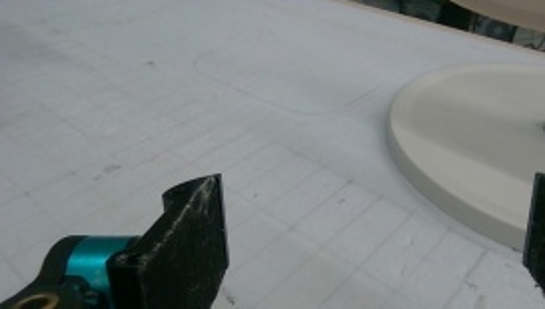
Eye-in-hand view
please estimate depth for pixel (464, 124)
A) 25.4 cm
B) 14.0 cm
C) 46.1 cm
A
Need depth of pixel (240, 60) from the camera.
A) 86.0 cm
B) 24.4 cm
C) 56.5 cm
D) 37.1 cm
D
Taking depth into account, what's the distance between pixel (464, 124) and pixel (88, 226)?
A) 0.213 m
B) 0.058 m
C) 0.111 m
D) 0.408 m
A
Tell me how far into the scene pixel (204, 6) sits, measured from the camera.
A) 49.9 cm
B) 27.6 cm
A
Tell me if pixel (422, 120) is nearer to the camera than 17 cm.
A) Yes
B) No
B
